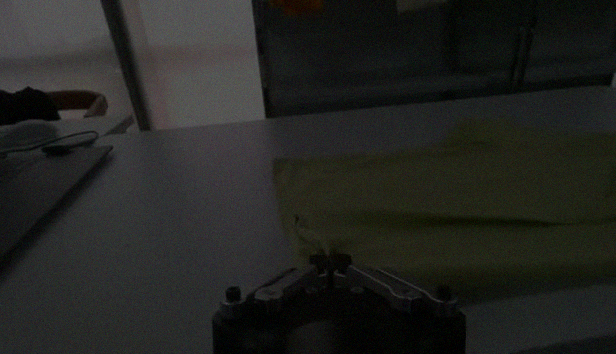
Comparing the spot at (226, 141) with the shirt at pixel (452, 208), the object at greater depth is the spot at (226, 141).
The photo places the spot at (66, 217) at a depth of 14.4 inches.
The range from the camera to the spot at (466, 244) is 10.8 inches.
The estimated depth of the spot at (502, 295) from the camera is 8.8 inches.
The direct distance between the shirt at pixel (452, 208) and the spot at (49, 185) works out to 19.6 inches.
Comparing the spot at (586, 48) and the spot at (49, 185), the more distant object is the spot at (586, 48).
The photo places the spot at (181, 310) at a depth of 9.1 inches.
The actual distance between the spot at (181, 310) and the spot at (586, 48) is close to 91.1 inches.
